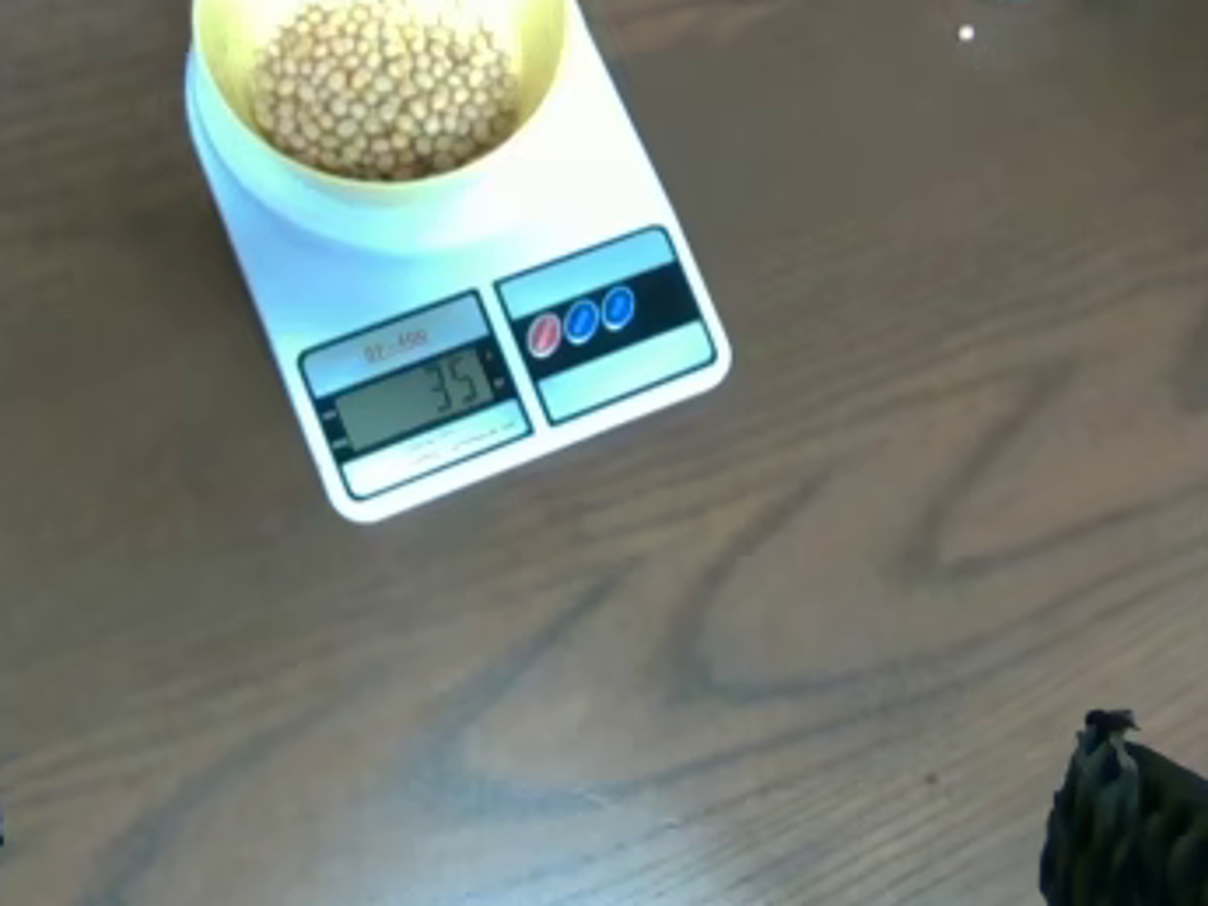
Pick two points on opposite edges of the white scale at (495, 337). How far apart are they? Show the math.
Real size ≈ 14.9 cm
Edges: (258, 299), (643, 149)
Size in the image = √((643 − 258)² + (299 − 149)²) = 413 px
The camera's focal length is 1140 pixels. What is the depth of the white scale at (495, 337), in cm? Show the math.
Distance from the camera = focal length × real size / size in the image = 1140 × 14.9 / 413 = 41.1 cm
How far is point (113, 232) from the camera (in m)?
0.41
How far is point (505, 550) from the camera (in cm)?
39.9
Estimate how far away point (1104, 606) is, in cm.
41.6
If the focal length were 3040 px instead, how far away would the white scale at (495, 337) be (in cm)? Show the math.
Distance from the camera = focal length × real size / size in the image = 3040 × 14.9 / 413 = 109.7 cm
